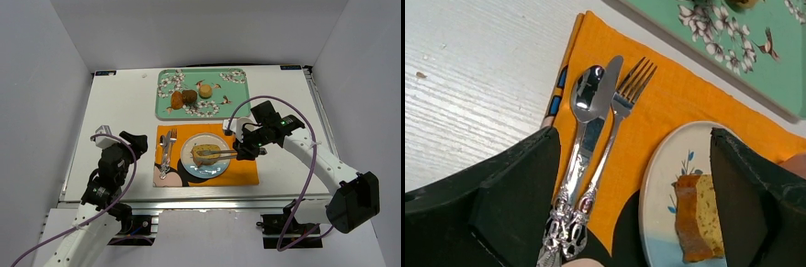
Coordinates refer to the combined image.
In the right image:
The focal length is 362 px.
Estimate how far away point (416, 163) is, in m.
0.248
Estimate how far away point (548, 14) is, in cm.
34.3
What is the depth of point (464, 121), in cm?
27.4
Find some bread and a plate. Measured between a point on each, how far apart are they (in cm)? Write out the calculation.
Bread: pixel (698, 218), depth ≈ 35.6 cm
Plate: pixel (655, 179), depth ≈ 36.5 cm
Gap in the image plane ≈ 5.6 cm
Depth gap = 36.5 - 35.6 = 0.9 cm
Straight-line distance = √(gap in the image plane² + depth gap²) = √(5.6² + 0.9²) = 5.7 cm
